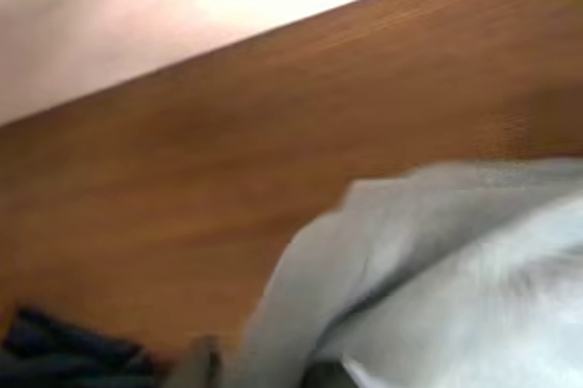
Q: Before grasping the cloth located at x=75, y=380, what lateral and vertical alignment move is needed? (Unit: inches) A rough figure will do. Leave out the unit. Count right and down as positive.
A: -6, 10
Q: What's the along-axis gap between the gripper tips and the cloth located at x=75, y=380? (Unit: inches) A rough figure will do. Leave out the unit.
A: 9
